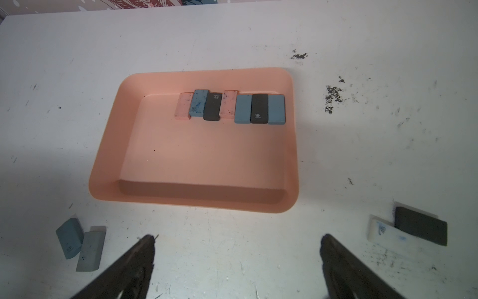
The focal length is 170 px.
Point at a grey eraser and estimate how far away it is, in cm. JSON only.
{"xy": [93, 241], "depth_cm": 22.8}
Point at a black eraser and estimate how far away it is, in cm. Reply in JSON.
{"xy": [419, 224], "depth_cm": 19.1}
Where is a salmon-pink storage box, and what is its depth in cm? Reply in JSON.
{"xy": [198, 162], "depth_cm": 25.3}
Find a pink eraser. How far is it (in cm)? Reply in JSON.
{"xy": [229, 95], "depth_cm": 27.4}
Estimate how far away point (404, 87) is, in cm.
25.4
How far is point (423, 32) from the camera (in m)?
0.280
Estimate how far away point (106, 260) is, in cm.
22.7
